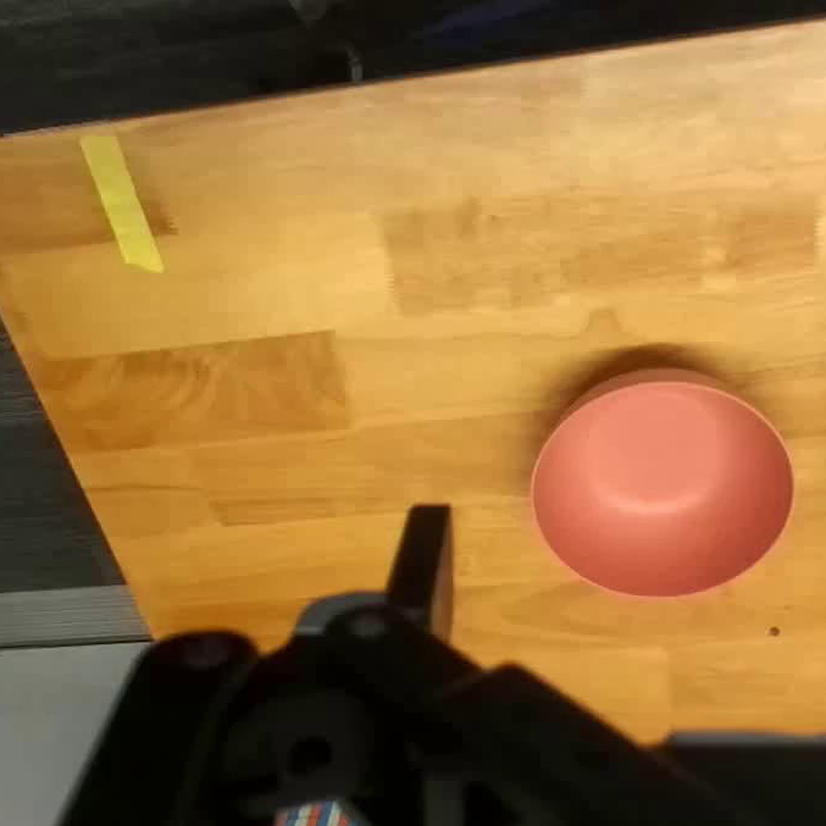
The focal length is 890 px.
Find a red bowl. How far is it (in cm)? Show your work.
Pixel: (664, 465)
Edge pixels: (565, 416), (758, 561)
Apparent size = sqrt((758 - 565)**2 + (561 - 416)**2) = 241 px
Actual size ~ 17.2 cm
Depth = focal length * actual size / apparent size = 890 * 17.2 / 241 = 63.5 cm
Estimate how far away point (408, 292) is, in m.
0.59
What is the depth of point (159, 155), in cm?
55.8
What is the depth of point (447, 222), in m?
0.57
